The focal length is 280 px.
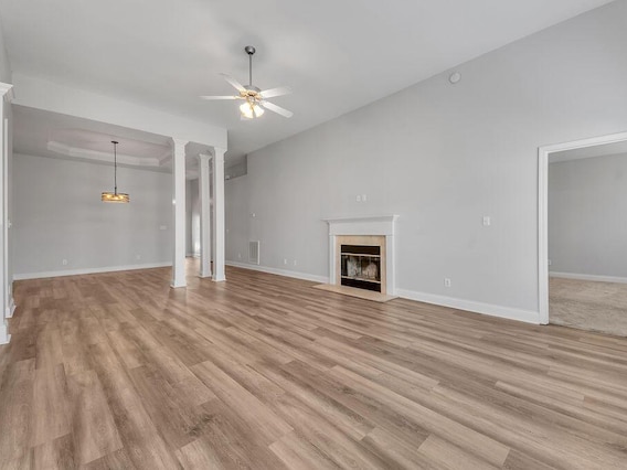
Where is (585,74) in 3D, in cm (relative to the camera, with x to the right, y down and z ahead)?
(300, -177, 303)

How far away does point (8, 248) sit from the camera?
3.61 meters

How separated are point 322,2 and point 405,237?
335cm

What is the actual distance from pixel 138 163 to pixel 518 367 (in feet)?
31.0

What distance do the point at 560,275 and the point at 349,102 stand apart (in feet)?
22.4

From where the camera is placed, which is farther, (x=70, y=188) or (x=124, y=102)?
(x=70, y=188)

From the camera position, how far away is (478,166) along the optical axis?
3845mm

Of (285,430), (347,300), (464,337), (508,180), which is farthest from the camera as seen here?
(347,300)

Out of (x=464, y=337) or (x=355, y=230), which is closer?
(x=464, y=337)

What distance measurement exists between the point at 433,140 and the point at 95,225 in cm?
885

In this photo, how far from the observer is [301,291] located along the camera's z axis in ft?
17.2

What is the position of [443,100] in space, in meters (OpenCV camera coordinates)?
(1.95, -2.01, 4.17)

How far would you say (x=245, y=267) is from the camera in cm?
855

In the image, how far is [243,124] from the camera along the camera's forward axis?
6.11 m

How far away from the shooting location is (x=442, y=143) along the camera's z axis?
4203 mm

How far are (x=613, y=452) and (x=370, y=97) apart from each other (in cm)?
502

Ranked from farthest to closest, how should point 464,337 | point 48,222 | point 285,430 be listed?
1. point 48,222
2. point 464,337
3. point 285,430

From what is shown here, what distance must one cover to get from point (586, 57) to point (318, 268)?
5135 millimetres

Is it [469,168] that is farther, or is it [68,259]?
[68,259]

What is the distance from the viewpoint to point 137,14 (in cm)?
304

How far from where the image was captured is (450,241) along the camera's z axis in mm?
4134

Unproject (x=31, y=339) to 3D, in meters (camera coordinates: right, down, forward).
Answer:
(-2.91, 1.08, 2.98)

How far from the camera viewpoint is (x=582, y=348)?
8.64 feet
